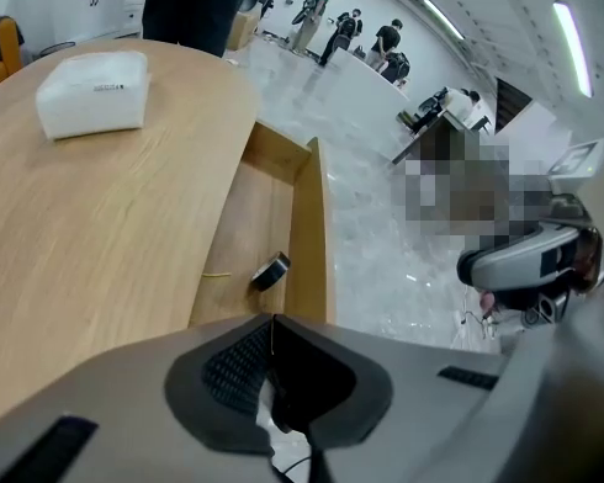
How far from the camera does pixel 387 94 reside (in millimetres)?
1511

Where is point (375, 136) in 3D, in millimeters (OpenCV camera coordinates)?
(888, -1201, 1946)

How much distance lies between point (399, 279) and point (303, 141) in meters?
1.01

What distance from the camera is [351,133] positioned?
5.278ft

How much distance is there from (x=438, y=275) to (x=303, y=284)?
1507 millimetres

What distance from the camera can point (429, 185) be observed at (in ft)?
5.83

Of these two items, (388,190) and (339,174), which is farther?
(388,190)

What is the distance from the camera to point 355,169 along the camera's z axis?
4.192 feet

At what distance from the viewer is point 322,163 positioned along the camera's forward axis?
310 mm

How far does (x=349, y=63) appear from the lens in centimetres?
128.4

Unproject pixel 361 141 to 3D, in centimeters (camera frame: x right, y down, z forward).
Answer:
(60.2, -95.4, 164.2)

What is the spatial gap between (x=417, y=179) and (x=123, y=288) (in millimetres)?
2599

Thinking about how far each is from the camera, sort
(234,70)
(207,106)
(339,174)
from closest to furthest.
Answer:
(207,106) → (234,70) → (339,174)

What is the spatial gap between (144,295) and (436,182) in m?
2.27

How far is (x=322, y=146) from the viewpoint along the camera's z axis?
0.34m

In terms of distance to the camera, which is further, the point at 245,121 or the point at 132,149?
the point at 245,121

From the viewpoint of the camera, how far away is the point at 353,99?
1.58 metres

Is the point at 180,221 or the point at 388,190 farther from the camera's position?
the point at 388,190

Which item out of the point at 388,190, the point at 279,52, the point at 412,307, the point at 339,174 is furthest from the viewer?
the point at 279,52

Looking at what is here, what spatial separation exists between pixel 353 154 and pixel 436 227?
1140mm

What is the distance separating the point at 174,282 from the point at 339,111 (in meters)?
2.18

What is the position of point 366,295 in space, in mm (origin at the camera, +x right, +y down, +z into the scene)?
(293, 241, 826)

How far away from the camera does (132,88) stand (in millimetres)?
82
